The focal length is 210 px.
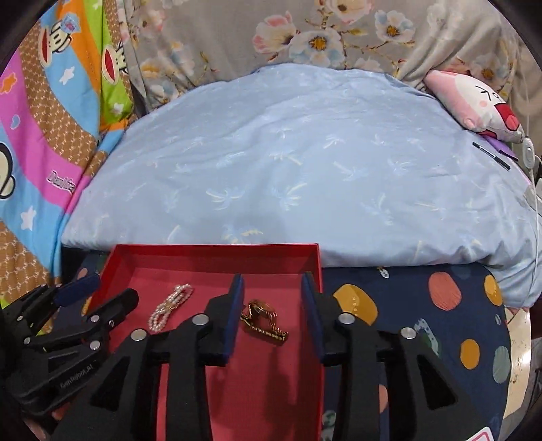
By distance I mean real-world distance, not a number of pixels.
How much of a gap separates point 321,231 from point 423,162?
0.236 meters

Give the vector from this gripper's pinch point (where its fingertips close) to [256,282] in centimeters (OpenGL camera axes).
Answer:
(-1.7, -1.8, -7.8)

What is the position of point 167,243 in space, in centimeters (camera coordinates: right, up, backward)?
(-11.8, -1.7, -21.6)

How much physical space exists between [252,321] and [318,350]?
125 mm

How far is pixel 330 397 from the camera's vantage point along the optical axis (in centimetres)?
12.6

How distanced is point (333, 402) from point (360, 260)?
5.26 inches

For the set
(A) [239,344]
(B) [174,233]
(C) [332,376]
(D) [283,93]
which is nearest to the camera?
(C) [332,376]

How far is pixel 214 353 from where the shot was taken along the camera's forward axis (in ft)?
0.209

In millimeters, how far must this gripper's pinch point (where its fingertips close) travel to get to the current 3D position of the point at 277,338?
72

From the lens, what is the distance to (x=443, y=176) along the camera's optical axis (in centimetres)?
23.9

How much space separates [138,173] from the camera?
33.7 cm

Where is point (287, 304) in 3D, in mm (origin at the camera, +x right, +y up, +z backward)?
(15, -71, -190)

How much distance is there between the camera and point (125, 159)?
0.399m

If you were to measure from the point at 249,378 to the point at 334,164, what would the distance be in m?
0.273

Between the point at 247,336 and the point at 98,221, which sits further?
the point at 98,221

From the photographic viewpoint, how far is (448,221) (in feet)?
0.606

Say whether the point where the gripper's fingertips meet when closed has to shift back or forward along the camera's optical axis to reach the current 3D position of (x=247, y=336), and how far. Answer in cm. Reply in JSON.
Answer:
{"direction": "forward", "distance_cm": 4.4}

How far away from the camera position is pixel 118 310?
0.109 meters

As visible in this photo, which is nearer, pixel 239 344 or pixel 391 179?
pixel 239 344

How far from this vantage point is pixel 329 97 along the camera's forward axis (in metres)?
0.496

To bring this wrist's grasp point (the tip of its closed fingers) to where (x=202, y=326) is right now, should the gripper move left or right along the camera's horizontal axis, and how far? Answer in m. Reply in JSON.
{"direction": "left", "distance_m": 0.028}

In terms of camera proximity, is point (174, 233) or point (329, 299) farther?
point (174, 233)

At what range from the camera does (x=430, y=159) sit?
272 mm

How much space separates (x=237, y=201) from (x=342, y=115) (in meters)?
0.336

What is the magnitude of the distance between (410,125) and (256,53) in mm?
655

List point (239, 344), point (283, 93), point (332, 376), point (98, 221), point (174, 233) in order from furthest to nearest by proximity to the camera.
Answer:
point (283, 93) > point (98, 221) > point (174, 233) > point (239, 344) > point (332, 376)

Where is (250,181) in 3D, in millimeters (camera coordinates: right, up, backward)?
(-29, 60, -267)
